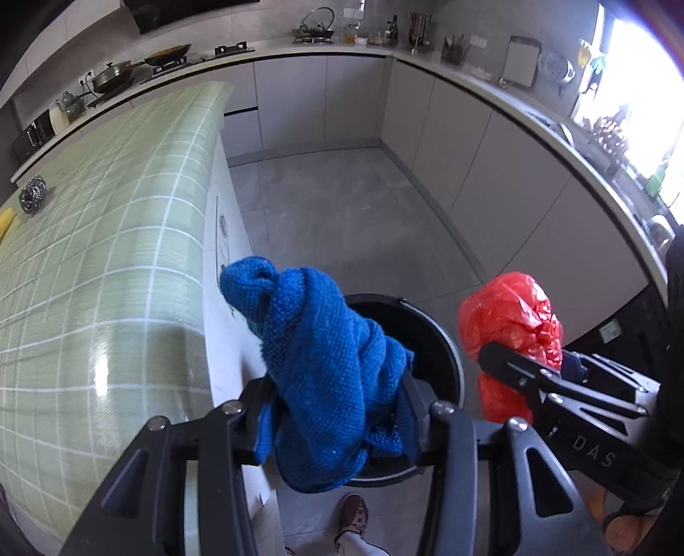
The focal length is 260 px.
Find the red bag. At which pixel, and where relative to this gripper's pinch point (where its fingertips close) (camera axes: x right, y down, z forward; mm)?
[513, 317], offset (100, -20, -11)

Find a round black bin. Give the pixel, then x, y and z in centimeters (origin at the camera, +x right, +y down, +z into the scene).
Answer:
(447, 342), at (14.7, 6.7, 31.1)

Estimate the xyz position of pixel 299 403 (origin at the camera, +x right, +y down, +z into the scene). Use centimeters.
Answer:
(-1.1, 3.7, 8.0)

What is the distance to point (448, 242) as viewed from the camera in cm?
129.3

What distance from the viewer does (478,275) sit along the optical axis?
116.2 centimetres

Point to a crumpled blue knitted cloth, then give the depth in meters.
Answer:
(325, 355), 0.080 meters

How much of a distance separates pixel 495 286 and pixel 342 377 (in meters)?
0.117

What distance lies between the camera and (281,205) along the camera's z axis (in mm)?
1379

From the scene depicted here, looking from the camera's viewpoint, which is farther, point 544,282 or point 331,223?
point 331,223

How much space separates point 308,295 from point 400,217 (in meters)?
1.402

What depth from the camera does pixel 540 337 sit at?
0.109 metres

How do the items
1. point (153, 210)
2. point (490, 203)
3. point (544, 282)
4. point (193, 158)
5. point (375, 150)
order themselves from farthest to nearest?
point (375, 150) > point (490, 203) > point (544, 282) > point (193, 158) > point (153, 210)

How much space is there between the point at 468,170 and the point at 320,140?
3.479ft

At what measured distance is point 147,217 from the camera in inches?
5.43

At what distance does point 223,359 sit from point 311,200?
4.235 ft

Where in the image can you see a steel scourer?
(33, 195)

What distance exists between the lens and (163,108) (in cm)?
27.6

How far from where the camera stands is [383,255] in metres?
1.229

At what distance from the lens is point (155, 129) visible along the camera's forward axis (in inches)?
8.84

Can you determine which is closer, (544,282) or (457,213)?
(544,282)

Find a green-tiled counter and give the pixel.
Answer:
[107, 257]

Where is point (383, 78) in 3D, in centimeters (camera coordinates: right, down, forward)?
(31.8, -136.3, 125.0)
